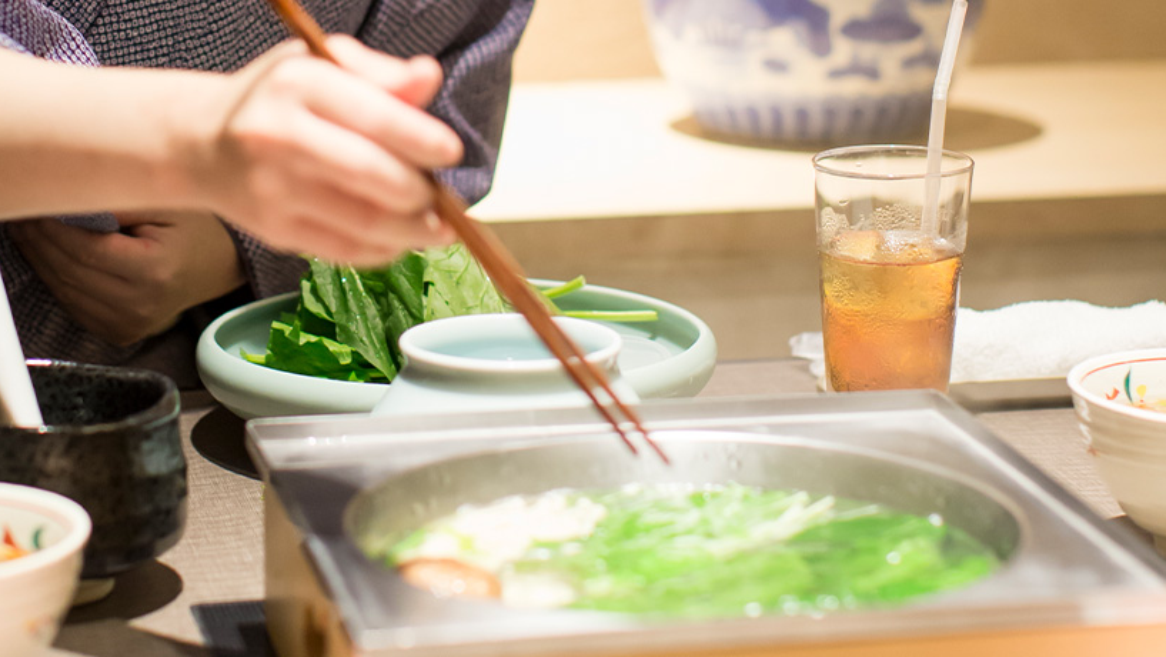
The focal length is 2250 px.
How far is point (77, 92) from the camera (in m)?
0.84
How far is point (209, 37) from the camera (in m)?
1.25
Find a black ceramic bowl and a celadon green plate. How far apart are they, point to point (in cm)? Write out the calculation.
Black ceramic bowl: at (67, 453), depth: about 89.3 cm
Celadon green plate: at (308, 396), depth: about 107.0 cm
Offset in the image plane: about 9.0 cm
Depth offset = 107.0 - 89.3 = 17.7 cm
Straight-line distance = sqrt(offset in the image plane^2 + depth offset^2) = sqrt(9.0^2 + 17.7^2) = 19.9 cm
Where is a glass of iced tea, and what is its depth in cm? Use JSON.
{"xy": [888, 264], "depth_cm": 106.8}
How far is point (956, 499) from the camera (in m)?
0.88
